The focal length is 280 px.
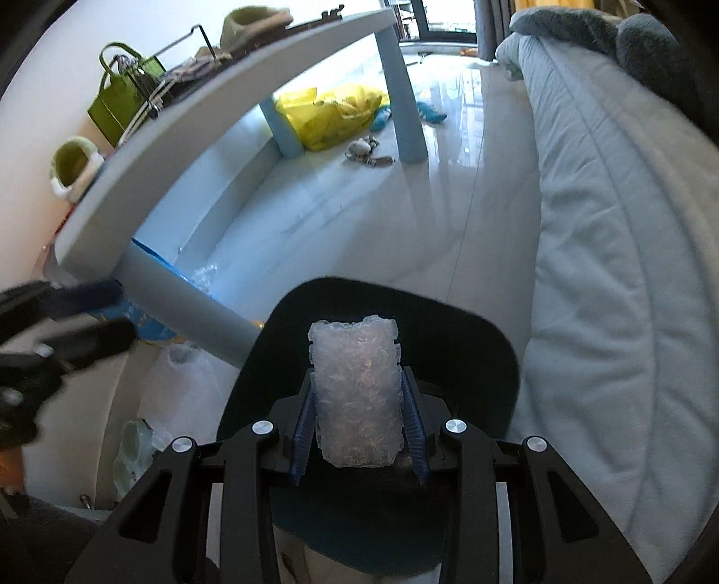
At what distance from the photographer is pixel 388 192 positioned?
677 millimetres

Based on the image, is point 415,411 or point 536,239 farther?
point 536,239

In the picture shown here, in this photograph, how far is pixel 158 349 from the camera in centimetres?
64.3

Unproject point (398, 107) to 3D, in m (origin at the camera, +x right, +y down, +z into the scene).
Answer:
(0.102, -0.500, 0.571)

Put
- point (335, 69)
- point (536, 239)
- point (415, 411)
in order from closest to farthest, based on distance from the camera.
point (415, 411)
point (536, 239)
point (335, 69)

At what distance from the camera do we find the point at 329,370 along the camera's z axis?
0.319ft

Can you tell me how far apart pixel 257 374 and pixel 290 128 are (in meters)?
0.879

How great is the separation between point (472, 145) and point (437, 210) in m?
0.315

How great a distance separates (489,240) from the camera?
53.9cm

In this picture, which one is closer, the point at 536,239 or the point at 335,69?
the point at 536,239

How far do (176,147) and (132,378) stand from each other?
738mm

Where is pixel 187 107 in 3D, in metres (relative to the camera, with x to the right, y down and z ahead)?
(-0.149, -0.170, 0.159)

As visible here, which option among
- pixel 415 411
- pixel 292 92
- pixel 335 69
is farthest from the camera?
pixel 335 69

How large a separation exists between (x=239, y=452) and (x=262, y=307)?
0.590m

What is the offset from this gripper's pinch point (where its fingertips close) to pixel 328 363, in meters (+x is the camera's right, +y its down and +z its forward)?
(-0.012, -0.015, -0.032)

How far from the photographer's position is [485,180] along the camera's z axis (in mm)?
615

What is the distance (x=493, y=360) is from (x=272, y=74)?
345 millimetres

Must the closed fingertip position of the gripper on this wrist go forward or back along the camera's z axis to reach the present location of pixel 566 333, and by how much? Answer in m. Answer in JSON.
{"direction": "forward", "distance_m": 0.021}

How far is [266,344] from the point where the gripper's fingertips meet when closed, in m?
0.146

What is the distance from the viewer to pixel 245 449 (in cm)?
6.5

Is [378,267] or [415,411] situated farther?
[378,267]

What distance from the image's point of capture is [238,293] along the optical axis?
66.2cm

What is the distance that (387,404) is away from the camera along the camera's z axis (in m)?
0.099

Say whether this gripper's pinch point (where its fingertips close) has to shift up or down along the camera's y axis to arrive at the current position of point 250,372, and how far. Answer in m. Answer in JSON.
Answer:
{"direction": "down", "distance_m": 0.027}

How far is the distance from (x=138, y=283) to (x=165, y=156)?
4.36 inches

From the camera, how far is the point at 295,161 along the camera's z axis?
0.868 metres

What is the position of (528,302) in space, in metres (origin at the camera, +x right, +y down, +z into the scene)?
(0.324, -0.001, 0.457)
